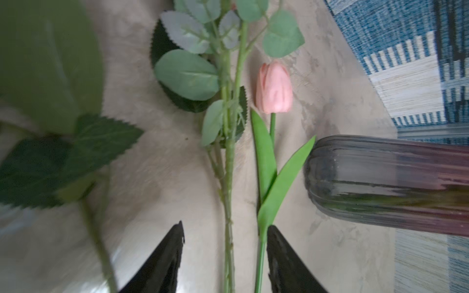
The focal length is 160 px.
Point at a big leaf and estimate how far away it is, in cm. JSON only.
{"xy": [184, 71], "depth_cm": 9.4}
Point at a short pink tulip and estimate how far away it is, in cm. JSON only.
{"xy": [274, 92], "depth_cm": 14.2}
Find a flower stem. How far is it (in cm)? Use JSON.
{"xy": [85, 210], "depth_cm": 8.8}
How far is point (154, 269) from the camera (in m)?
0.064
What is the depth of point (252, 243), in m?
0.157
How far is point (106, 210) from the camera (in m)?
0.093
